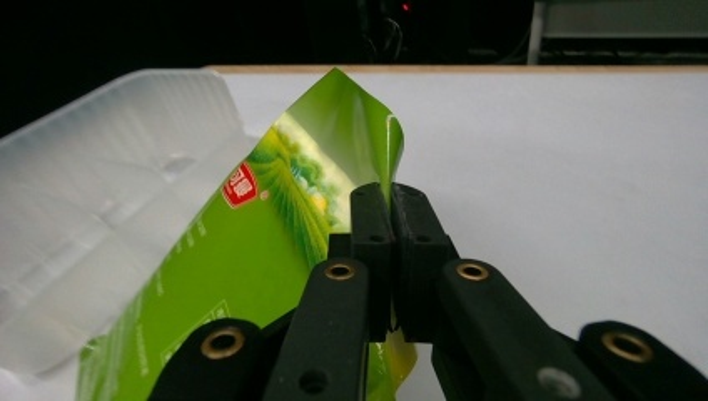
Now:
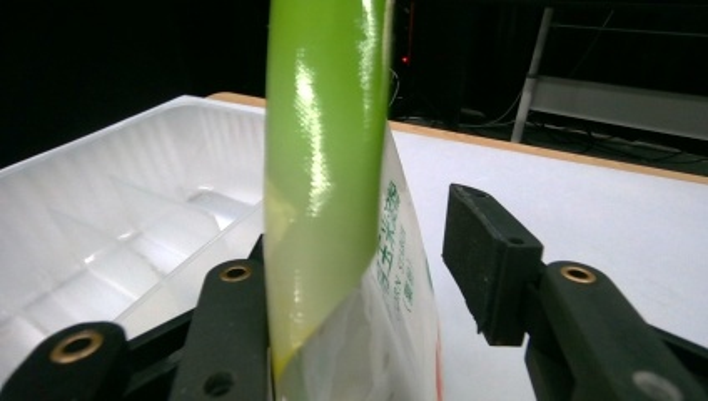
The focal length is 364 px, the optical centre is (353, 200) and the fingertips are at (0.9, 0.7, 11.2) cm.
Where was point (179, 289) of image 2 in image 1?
[130, 237]
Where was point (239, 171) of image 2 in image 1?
[203, 133]
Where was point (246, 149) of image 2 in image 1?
[202, 110]
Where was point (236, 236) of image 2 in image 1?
[187, 189]
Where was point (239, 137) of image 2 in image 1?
[193, 100]
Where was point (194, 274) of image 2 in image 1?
[143, 224]
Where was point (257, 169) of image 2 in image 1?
[218, 127]
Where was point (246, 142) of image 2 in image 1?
[201, 104]
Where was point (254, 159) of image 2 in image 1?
[213, 118]
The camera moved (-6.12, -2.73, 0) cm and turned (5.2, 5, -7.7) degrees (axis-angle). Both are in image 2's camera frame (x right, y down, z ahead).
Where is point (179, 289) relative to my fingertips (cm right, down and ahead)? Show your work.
In image 1: (130, 237)
Lens distortion: small
Without the rotation = (130, 237) rotated by (-5.2, -5, 7.7) degrees = (76, 239)
Disparity in x = 76 - 179 = -103 px
Pixels from centre = 76 - 353 = -277 px
Depth = (focal length · move right - pixels from centre · move ahead) / disparity = (364 · (-6.12) - (-277) · 0) / (-103) = (-2227.68 - 0) / (-103) = -2227.68 / (-103) = 21.6 cm
Right of the camera = (x - centre x) · depth / focal length = (179 - 353) · 21.6 / 364 = -10.3 cm
Down from the camera = (y - centre y) · depth / focal length = (289 - 200) · 21.6 / 364 = 5.3 cm
Offset = (right, down, depth) - fingertips = (-10.3, 5.3, 21.6) - (0.9, 0.7, 11.2) = (-11.2, 4.6, 10.4) cm
If I closed now, would that point be between the fingertips? no
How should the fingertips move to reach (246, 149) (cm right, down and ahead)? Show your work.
In image 1: (202, 110)
Lens distortion: small
Without the rotation = (202, 110) rotated by (-5.2, -5, 7.7) degrees = (179, 120)
Disparity in x = 179 - 246 = -67 px
Pixels from centre = 179 - 353 = -174 px
Depth = (focal length · move right - pixels from centre · move ahead) / disparity = (364 · (-6.12) - (-174) · 0) / (-67) = (-2227.68 - 0) / (-67) = -2227.68 / (-67) = 33.2 cm
Right of the camera = (x - centre x) · depth / focal length = (246 - 353) · 33.2 / 364 = -9.8 cm
Down from the camera = (y - centre y) · depth / focal length = (149 - 200) · 33.2 / 364 = -4.7 cm
Offset = (right, down, depth) - fingertips = (-9.8, -4.7, 33.2) - (0.9, 0.7, 11.2) = (-10.7, -5.4, 22.0) cm
If I closed now, would that point be between the fingertips? no
